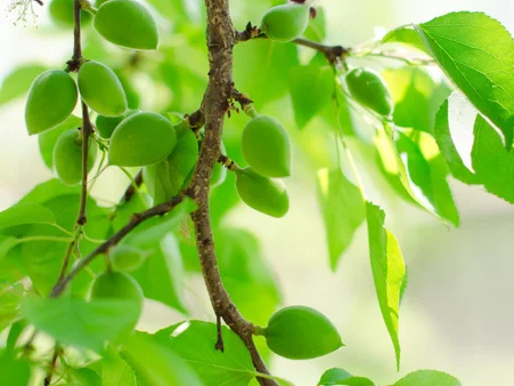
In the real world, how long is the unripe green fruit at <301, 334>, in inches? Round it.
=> roughly 1 inch
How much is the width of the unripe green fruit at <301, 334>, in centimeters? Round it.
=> roughly 2 centimeters
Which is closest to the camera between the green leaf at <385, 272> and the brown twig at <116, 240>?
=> the brown twig
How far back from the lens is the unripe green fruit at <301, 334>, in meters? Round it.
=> roughly 0.38 meters
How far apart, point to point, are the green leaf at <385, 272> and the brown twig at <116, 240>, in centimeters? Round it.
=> roughly 11 centimeters
